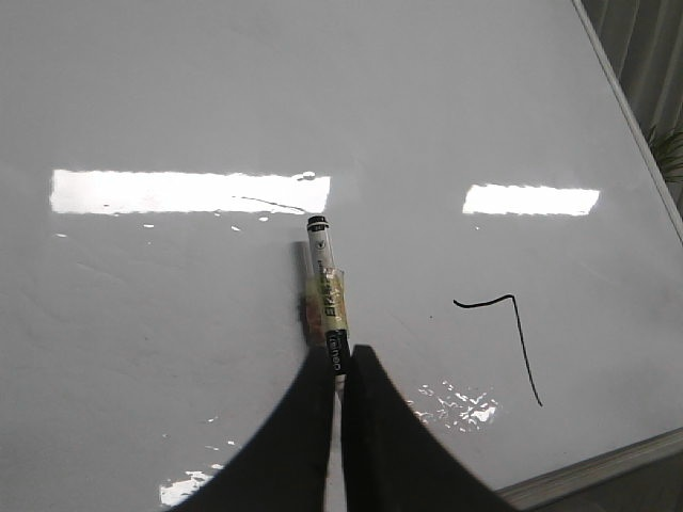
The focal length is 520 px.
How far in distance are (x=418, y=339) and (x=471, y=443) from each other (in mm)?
82

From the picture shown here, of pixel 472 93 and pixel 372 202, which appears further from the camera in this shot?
pixel 472 93

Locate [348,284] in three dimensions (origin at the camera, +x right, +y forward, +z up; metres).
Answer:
(0.005, 0.388, -0.037)

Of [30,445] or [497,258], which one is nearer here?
[30,445]

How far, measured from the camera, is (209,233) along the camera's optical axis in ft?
1.149

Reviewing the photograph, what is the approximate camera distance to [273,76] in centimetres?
42.0

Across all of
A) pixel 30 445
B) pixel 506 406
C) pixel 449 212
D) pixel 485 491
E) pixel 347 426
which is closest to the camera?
pixel 485 491

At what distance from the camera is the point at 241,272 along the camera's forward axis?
1.152 ft

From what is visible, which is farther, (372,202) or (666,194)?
(666,194)

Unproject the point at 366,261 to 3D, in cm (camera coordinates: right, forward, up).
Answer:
(1.9, 40.2, -2.1)

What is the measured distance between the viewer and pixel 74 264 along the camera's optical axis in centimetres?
30.6

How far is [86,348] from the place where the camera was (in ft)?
0.965

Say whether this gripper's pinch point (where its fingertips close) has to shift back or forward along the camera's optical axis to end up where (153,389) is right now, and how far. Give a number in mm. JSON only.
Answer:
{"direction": "forward", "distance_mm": 187}

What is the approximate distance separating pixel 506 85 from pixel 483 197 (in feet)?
0.491

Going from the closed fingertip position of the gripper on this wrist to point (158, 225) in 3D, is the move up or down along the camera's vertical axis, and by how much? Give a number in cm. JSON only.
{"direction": "up", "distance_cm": 3.9}

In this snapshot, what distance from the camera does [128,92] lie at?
0.358 meters

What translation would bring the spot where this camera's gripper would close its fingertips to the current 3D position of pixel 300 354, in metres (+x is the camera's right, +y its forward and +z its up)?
(-0.027, 0.235, -0.047)

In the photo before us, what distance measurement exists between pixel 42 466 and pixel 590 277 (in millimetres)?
468

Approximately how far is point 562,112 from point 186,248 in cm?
44.8

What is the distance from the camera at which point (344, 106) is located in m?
0.444

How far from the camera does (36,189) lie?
31.0 centimetres

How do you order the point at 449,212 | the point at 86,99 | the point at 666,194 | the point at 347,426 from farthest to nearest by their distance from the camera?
1. the point at 666,194
2. the point at 449,212
3. the point at 86,99
4. the point at 347,426

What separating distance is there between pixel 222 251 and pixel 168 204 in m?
0.046

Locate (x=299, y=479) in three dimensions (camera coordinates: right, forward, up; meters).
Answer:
(-0.005, 0.067, -0.031)

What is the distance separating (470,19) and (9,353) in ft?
1.701

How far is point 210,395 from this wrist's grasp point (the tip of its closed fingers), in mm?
224

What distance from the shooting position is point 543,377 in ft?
1.448
